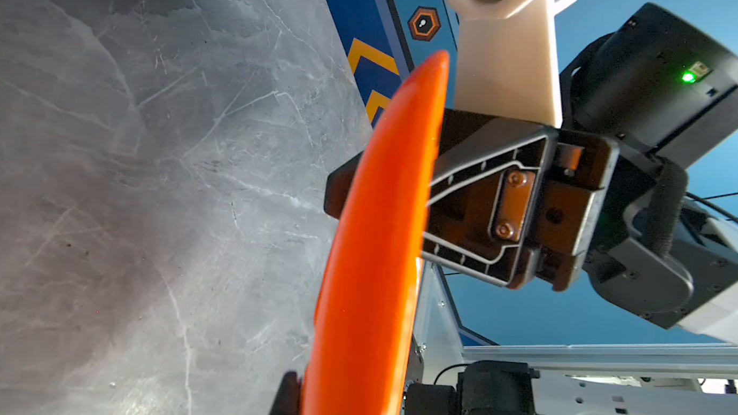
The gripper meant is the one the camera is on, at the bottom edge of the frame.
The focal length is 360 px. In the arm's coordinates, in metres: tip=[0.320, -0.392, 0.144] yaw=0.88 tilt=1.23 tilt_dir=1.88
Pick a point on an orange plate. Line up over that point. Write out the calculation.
Orange plate: at (354, 378)
Going straight down, the gripper lands at: (68, 388)
Gap right in the picture ≈ -0.025 m (measured parallel to the ground, though from here the point appears right of the landing spot)
Gap up in the picture ≈ 0.004 m
Picture right, in the arm's axes = (cos(yaw), sin(yaw)) = (cos(0.88), sin(0.88)) = (0.637, 0.771)
Picture up, in the arm's axes = (-sin(yaw), cos(yaw)) = (-0.771, 0.637)
Move = gap right × picture right + gap up × picture up = -0.025 × (0.637, 0.771) + 0.004 × (-0.771, 0.637) = (-0.019, -0.017) m
Target = tip + move = (0.320, -0.392) + (-0.019, -0.017) = (0.301, -0.409) m
Length of the move = √((-0.019)² + (-0.017)²) = 0.025 m
Lined up to begin with (within 0.02 m)? 0.025 ≥ 0.02, so no
